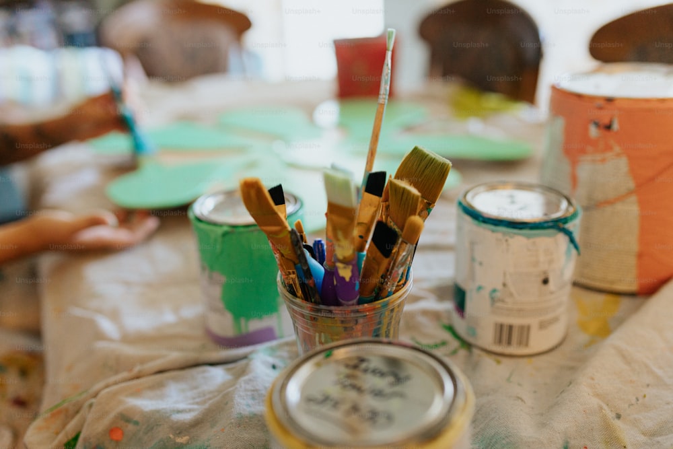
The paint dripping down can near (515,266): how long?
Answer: 5.6 inches
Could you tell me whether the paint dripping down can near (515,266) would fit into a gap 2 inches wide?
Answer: Nope
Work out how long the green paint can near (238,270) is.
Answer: 5.3 inches
